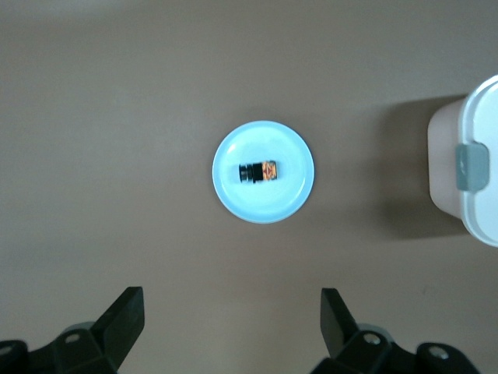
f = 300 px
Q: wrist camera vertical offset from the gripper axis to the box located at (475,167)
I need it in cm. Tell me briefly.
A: Looks like 7.2 cm up.
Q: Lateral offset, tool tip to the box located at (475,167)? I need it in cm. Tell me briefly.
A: Roughly 31.0 cm to the right.
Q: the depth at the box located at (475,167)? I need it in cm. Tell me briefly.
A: I'd say 40.1 cm.
